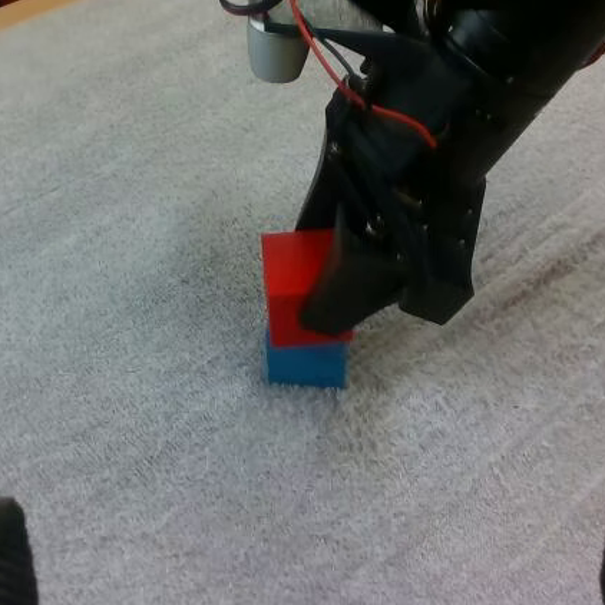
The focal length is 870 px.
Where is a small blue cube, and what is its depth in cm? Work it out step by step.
Location: (314, 364)
Edges: (267, 357), (346, 365)
Span in pixels = √((346 - 267)² + (365 - 357)²) = 79 px
Physical span ≈ 3.4 cm
Distance from the camera = focal length × physical span / span in pixels = 870 × 3.4 / 79 = 37.4 cm
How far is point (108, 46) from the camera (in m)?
0.603
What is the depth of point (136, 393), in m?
0.411
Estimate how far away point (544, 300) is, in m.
0.437
